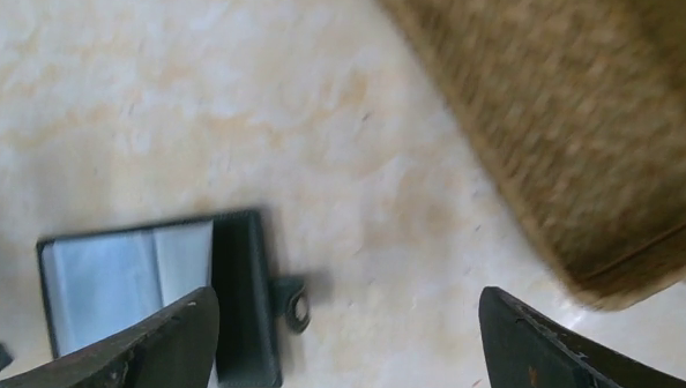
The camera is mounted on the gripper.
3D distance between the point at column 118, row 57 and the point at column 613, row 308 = 30.1 centimetres
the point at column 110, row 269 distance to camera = 30.5 centimetres
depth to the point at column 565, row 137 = 25.5 centimetres
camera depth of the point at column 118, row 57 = 31.2 centimetres
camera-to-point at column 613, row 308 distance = 19.4 centimetres
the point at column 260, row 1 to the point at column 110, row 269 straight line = 18.2 centimetres
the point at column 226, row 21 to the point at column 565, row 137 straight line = 19.9 centimetres
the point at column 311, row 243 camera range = 28.7 centimetres
